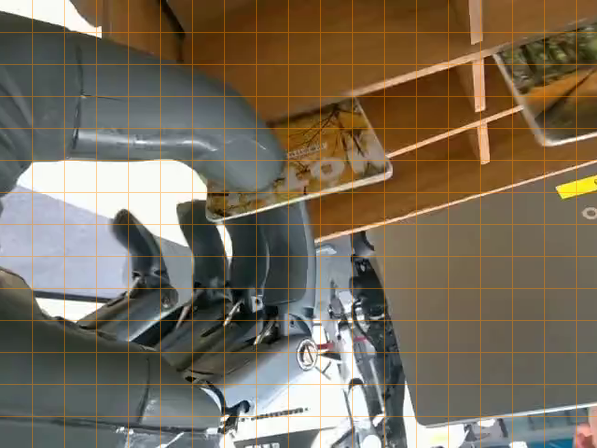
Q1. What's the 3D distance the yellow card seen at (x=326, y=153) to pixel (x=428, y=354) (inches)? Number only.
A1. 8.4

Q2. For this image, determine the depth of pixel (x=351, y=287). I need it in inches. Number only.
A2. 84.1

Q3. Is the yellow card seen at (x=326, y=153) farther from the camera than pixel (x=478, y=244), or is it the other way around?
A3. pixel (x=478, y=244)

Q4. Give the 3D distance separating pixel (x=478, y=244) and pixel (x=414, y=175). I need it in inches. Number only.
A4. 6.8

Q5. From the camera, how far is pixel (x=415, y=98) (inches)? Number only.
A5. 6.2

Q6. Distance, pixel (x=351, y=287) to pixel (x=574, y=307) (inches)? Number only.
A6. 74.2

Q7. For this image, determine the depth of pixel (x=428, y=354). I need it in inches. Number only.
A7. 11.4

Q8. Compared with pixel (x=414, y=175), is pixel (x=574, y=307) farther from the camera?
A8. yep

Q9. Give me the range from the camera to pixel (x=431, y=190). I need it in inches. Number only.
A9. 6.7

